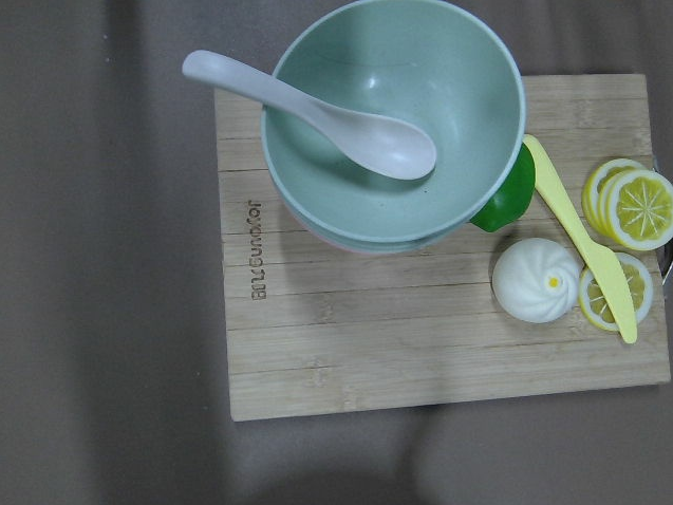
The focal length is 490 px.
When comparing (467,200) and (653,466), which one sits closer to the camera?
(467,200)

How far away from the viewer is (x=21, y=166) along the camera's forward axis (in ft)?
1.132

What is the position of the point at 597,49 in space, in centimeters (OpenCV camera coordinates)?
(20.6, -16.1, 38.4)

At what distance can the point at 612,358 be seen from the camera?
0.370 meters

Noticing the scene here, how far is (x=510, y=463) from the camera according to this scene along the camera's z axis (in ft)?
1.196

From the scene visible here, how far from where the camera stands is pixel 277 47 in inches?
14.31

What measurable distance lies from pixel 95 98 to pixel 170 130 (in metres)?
0.058

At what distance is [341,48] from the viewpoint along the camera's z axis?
11.04 inches

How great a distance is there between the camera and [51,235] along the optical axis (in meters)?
0.345

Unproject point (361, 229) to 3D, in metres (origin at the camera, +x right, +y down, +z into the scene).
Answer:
(0.014, -0.013, 0.270)

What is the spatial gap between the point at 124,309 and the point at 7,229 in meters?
0.098

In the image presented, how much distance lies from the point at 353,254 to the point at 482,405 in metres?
0.149

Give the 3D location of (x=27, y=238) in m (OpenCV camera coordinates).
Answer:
(-0.217, -0.010, 0.344)

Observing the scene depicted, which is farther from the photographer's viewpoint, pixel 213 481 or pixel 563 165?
pixel 563 165

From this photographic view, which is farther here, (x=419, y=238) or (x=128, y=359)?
(x=128, y=359)

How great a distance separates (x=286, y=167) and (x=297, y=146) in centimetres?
2.1

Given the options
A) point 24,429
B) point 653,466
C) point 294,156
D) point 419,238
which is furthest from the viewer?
point 653,466

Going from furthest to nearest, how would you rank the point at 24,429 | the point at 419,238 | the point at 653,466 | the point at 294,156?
1. the point at 653,466
2. the point at 24,429
3. the point at 294,156
4. the point at 419,238

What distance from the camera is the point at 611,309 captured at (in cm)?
36.4

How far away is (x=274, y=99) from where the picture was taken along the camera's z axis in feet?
0.848

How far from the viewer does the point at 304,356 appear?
0.349 metres

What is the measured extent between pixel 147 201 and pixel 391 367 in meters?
0.213

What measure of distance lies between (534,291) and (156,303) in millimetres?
263
